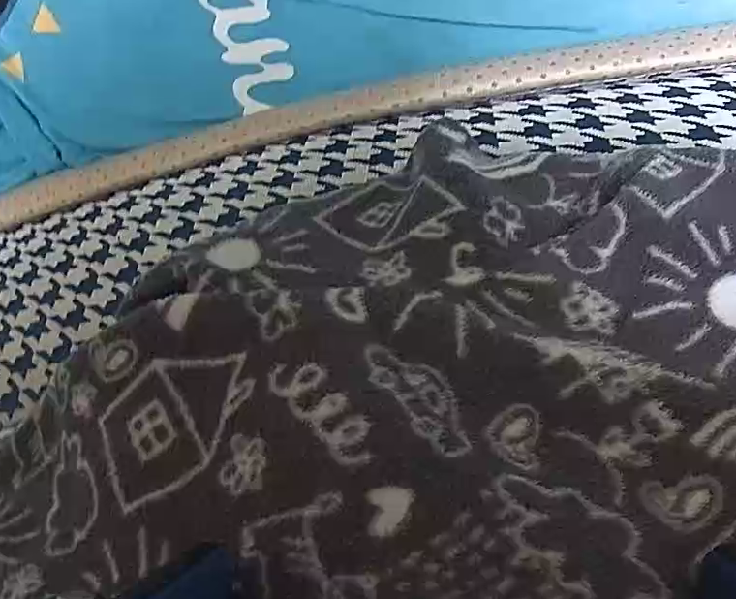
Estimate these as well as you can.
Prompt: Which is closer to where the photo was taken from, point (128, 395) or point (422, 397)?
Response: point (422, 397)

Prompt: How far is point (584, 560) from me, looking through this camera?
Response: 133 mm

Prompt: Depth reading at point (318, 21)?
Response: 385 mm

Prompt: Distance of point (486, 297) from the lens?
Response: 197 mm

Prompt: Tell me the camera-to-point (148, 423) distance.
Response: 188 mm

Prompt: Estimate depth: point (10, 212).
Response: 418 mm

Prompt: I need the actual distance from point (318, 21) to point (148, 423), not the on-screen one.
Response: 273 mm

